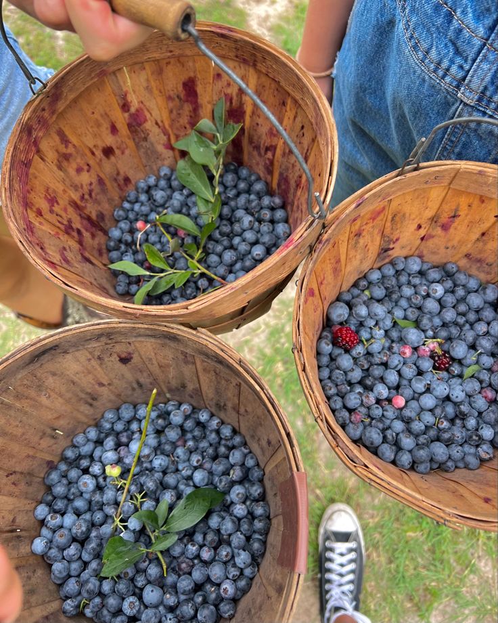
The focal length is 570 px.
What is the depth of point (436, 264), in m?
0.55
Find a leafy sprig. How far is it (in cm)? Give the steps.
Location: (204, 203)
Edges: (141, 303), (222, 97)
Apparent span = √((222 - 141)² + (303 - 97)²) = 221 px
True span ≈ 19.6 cm
Distance from the camera = focal length × true span / apparent span = 570 × 19.6 / 221 = 50.6 cm
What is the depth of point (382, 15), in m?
0.43
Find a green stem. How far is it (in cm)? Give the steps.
Location: (137, 452)
Edges: (112, 533), (155, 389)
Apparent span = √((155 - 112)² + (533 - 389)²) = 150 px
True span ≈ 11.7 cm
Distance from the camera = focal length × true span / apparent span = 570 × 11.7 / 150 = 44.5 cm
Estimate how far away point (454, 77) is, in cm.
39.7
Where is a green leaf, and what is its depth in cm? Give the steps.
Location: (193, 508)
Edges: (166, 529), (218, 491)
Apparent span = √((218 - 166)² + (529 - 491)²) = 64 px
True span ≈ 4.9 cm
Distance from the camera = focal length × true span / apparent span = 570 × 4.9 / 64 = 43.6 cm
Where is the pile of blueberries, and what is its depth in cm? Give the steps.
Location: (222, 246)
Edges: (107, 245), (287, 215)
Apparent span = √((287 - 107)² + (245 - 215)²) = 182 px
True span ≈ 17.0 cm
Distance from the camera = focal length × true span / apparent span = 570 × 17.0 / 182 = 53.2 cm
